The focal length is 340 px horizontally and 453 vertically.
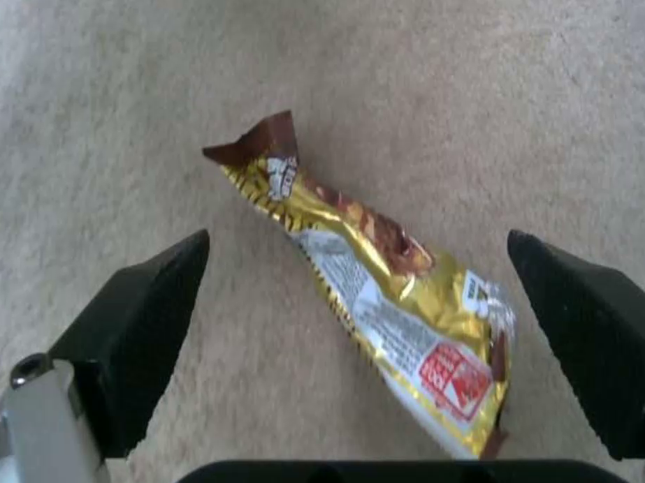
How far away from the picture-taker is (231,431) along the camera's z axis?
0.711ft

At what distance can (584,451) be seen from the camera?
0.608ft

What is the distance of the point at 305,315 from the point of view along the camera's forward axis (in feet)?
0.727

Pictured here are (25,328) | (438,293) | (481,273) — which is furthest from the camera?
(25,328)

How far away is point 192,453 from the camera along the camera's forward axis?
0.711 feet

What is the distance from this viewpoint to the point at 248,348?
224 millimetres

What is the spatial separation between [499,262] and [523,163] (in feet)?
0.166

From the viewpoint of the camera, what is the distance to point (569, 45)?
21.8 centimetres

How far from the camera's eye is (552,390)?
192 millimetres

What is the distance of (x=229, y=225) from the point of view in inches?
9.41

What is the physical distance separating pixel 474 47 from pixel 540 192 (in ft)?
0.281

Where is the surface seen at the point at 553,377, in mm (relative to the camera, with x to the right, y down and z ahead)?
(133, 59, 193)

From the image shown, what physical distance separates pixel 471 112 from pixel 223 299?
0.191m

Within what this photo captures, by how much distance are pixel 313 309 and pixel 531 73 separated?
184mm

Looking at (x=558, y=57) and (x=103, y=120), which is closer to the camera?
(x=558, y=57)

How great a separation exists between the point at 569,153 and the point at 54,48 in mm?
399

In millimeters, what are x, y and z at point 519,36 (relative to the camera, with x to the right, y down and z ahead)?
(132, -104, 224)

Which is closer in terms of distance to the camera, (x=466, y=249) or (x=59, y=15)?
(x=466, y=249)

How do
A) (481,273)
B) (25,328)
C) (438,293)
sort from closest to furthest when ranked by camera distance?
(438,293)
(481,273)
(25,328)

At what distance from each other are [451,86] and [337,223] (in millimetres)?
115

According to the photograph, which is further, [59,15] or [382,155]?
[59,15]

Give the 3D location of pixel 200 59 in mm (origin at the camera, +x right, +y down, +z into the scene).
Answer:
(-95, -106, 263)

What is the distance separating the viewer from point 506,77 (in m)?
0.222
